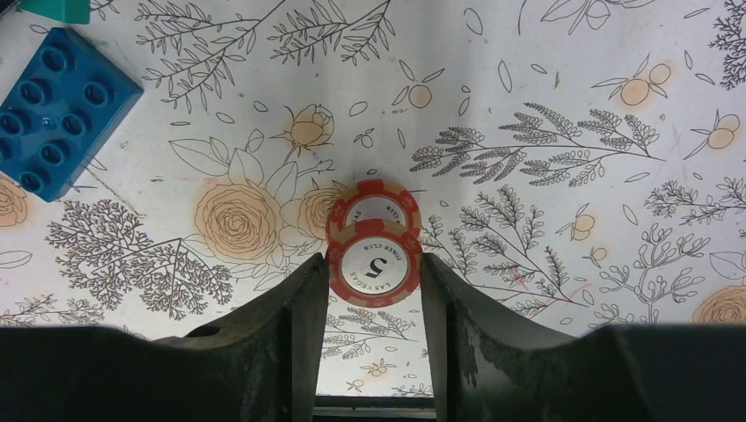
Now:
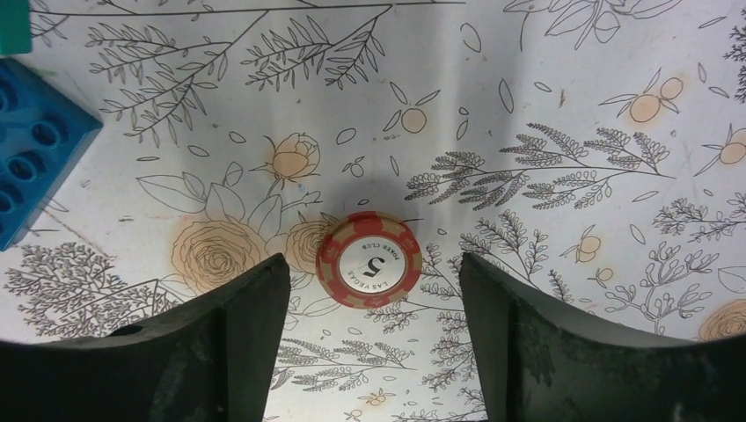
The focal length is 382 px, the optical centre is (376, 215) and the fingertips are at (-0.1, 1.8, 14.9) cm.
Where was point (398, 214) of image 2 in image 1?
[403, 184]
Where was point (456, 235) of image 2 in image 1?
[457, 207]
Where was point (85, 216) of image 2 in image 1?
[121, 175]
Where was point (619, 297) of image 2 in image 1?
[613, 278]
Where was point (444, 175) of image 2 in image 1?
[447, 149]
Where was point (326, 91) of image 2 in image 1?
[342, 67]
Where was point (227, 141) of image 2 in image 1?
[251, 110]
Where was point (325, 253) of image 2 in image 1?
[335, 218]
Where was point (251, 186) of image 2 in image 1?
[270, 153]
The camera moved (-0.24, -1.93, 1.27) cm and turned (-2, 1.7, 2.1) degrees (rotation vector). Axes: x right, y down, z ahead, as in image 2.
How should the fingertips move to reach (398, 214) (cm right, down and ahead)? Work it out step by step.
Same point in image 1: (403, 184)
Lens distortion: small
Without the rotation = (403, 184) rotated by (2, -1.7, -2.1) degrees = (390, 170)
Shift in y = 170 - 214 = -44 px
Pixels from centre = 170 - 215 = -45 px
Depth = (focal length * move down - pixels from centre * move ahead) / shift = (382 * (-1.93) - (-45) * 1.27) / (-44) = (-737.26 - (-57.15)) / (-44) = -680.11 / (-44) = 15.5 cm
Right of the camera = (x - centre x) * depth / focal length = (398 - 376) * 15.5 / 382 = 0.9 cm
Down from the camera = (y - centre y) * depth / focal length = (214 - 215) * 15.5 / 382 = 0.0 cm
From the fingertips = (right, down, depth) - fingertips = (0.9, 0.0, 15.5) - (-0.1, 1.8, 14.9) = (1.0, -1.8, 0.6) cm
Would closing now pinch that exact spot? no
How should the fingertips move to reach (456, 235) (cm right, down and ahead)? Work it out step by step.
Same point in image 1: (457, 207)
Lens distortion: small
Without the rotation = (457, 207) rotated by (2, -1.7, -2.1) degrees = (445, 191)
Shift in y = 191 - 235 = -44 px
Pixels from centre = 191 - 215 = -24 px
Depth = (focal length * move down - pixels from centre * move ahead) / shift = (382 * (-1.93) - (-24) * 1.27) / (-44) = (-737.26 - (-30.48)) / (-44) = -706.78 / (-44) = 16.1 cm
Right of the camera = (x - centre x) * depth / focal length = (456 - 376) * 16.1 / 382 = 3.4 cm
Down from the camera = (y - centre y) * depth / focal length = (235 - 215) * 16.1 / 382 = 0.8 cm
From the fingertips = (right, down, depth) - fingertips = (3.4, 0.8, 16.1) - (-0.1, 1.8, 14.9) = (3.5, -1.0, 1.2) cm
Would closing now pinch that exact spot? maybe
